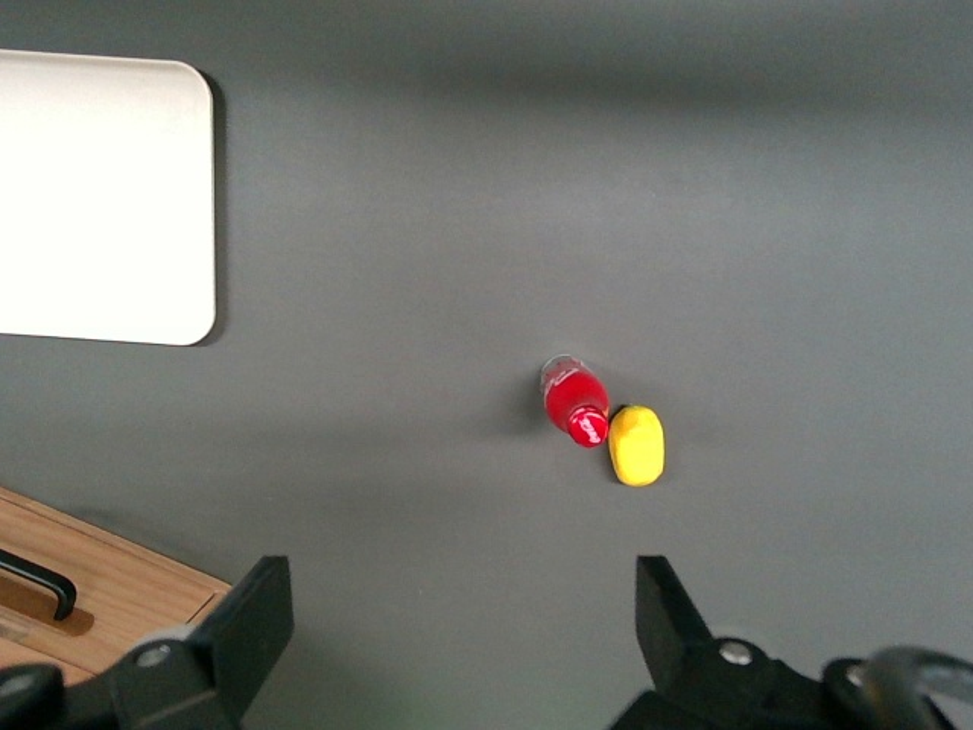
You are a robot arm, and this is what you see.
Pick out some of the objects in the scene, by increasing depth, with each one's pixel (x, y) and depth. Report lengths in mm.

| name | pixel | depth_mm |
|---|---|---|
| red bottle | [575, 400] | 438 |
| yellow oval object | [636, 440] | 549 |
| wooden drawer box | [128, 592] | 555 |
| white rectangular tray | [107, 213] | 567 |

